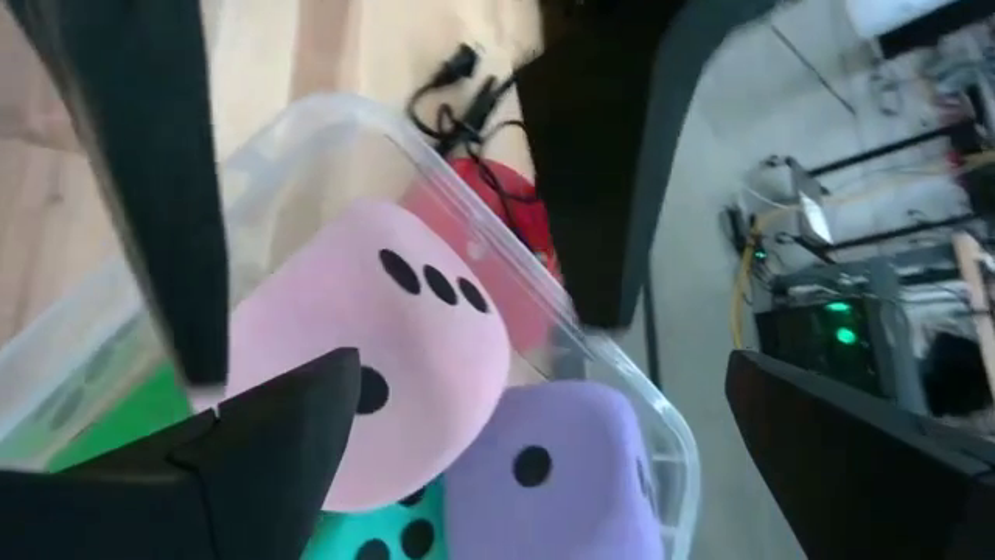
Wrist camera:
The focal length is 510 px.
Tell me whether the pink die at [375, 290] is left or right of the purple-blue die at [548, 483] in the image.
left
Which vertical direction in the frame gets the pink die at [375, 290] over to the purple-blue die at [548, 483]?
down
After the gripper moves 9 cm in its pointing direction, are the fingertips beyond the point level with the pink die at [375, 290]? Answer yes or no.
Yes
